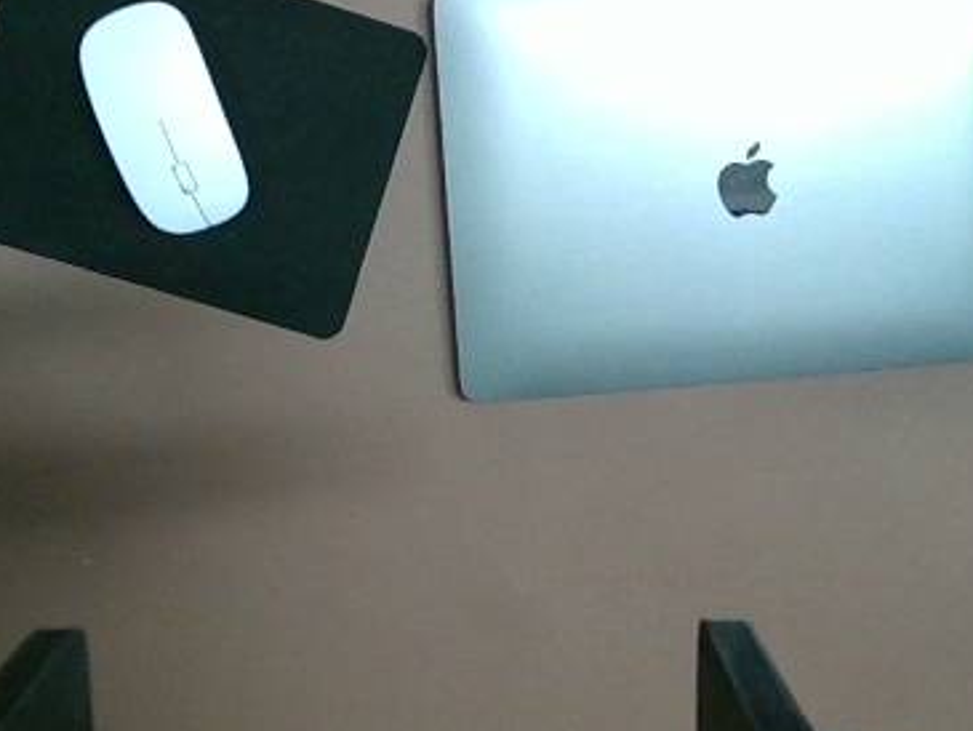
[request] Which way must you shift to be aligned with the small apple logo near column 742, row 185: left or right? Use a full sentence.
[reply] With the gripper as reference, the small apple logo near column 742, row 185 sits to the right.
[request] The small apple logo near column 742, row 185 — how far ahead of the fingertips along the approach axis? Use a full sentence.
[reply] In the gripper's forward direction, the gap from the tips to the small apple logo near column 742, row 185 measures 37 centimetres.
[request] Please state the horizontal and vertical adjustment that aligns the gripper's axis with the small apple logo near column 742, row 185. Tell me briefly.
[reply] You'd move 15 centimetres to the right and 7 centimetres up.
